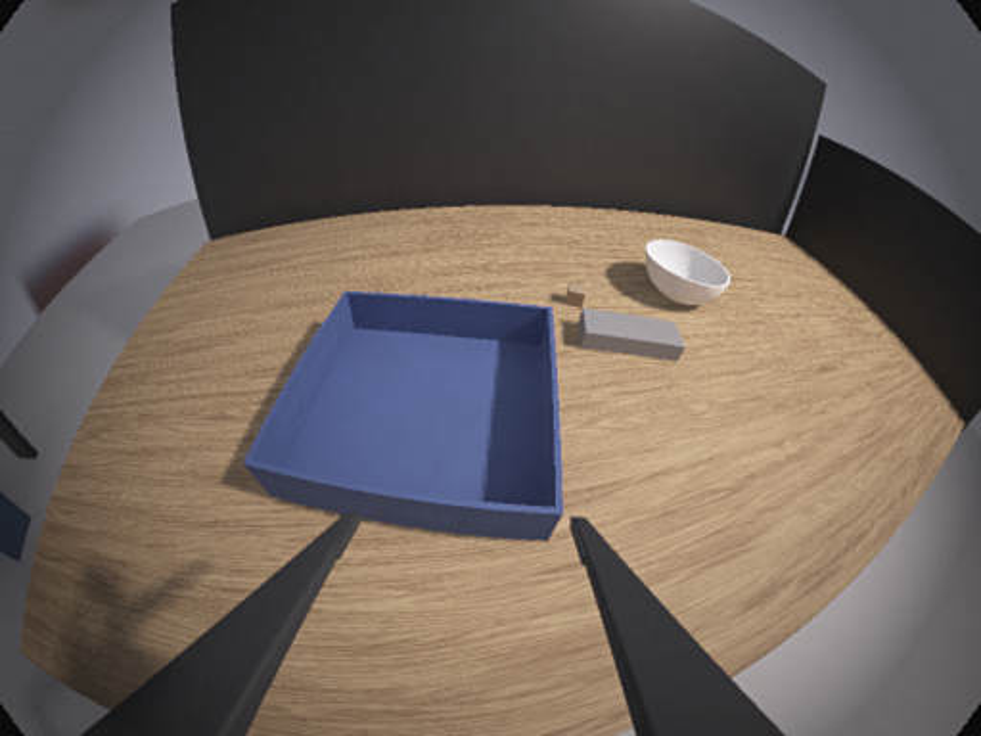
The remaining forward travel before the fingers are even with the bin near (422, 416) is 22.0 cm.
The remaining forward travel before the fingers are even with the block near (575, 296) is 37.9 cm.
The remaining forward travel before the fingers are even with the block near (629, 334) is 30.6 cm.
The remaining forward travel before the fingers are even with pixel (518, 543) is 12.8 cm.
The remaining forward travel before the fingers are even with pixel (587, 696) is 2.9 cm.
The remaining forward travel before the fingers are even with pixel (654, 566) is 10.9 cm.
